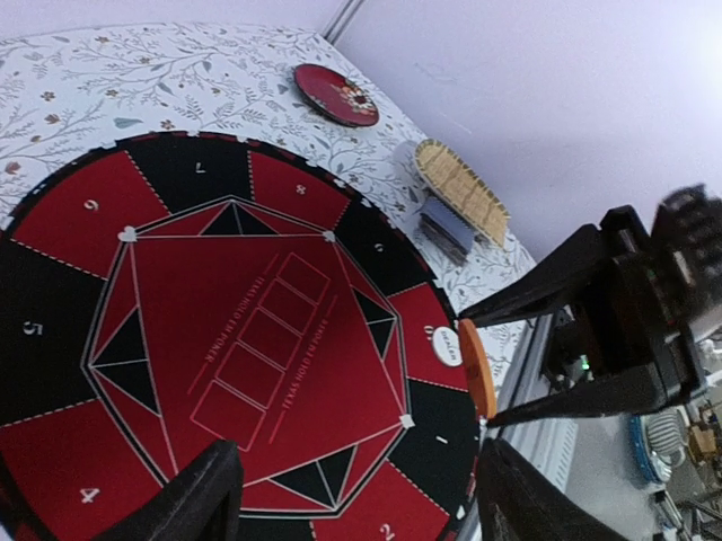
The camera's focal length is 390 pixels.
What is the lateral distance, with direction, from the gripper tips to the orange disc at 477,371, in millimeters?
It comes to 49 millimeters to the right.
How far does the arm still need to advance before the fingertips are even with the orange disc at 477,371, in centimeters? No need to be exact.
Roughly 6 centimeters.
